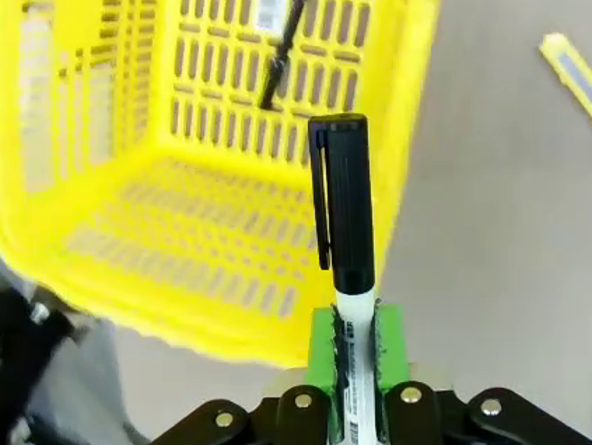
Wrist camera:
Find which of the spot at (234, 45) and the spot at (284, 294) lies farther from the camera.
spot at (234, 45)
Taking depth into account, what's the distance between the spot at (234, 45) and the spot at (399, 174)? In m, please. Leave out the unit.
0.240
Quick one: depth of the spot at (30, 414)? In m, please. Leave out the unit.
2.331
Which of the spot at (567, 280) and the spot at (399, 174) is the camera farther from?
spot at (567, 280)
Which is the closer of the two, the spot at (484, 309) or the spot at (178, 277)?
spot at (178, 277)
